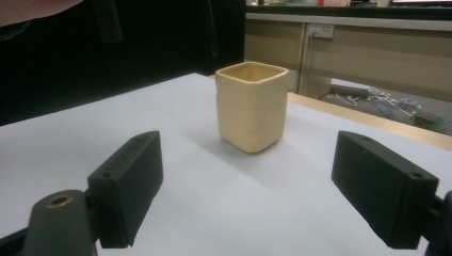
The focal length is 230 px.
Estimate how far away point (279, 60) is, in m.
1.785
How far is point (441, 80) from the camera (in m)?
1.236
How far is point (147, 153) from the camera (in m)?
0.084
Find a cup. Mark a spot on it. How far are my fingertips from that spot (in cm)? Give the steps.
Where the fingertips would meet: pixel (244, 141), depth ≈ 11.2 cm
Cup: pixel (252, 82), depth ≈ 28.1 cm
Ahead = object depth - fingertip depth = 28.1 - 11.2 = 16.9 cm
Right of the fingertips ≈ 2.3 cm
Down from the fingertips ≈ -6.1 cm
Distance = sqrt(ahead^2 + right^2 + down^2) = sqrt(16.9^2 + 2.3^2 + (-6.1)^2) = 18.1 cm
